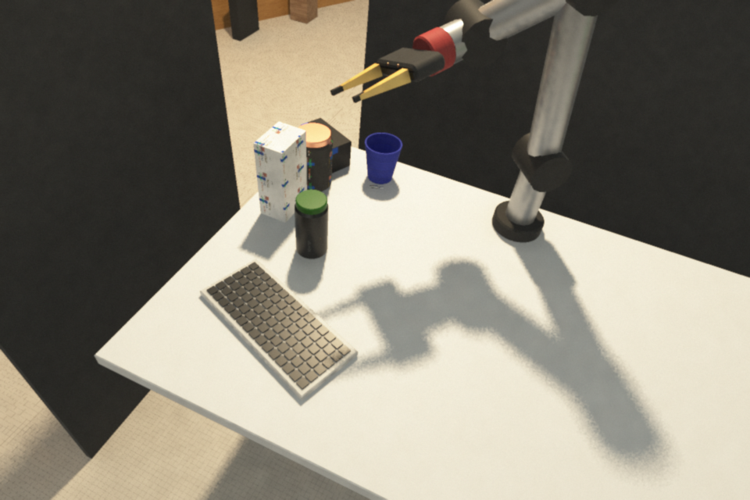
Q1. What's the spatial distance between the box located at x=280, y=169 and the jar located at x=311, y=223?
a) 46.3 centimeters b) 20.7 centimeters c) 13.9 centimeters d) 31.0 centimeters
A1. c) 13.9 centimeters

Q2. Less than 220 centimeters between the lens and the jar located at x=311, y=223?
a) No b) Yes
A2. b) Yes

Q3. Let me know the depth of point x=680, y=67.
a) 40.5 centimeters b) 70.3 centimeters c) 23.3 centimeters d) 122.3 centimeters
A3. d) 122.3 centimeters

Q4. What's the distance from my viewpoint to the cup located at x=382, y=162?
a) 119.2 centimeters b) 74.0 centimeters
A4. a) 119.2 centimeters

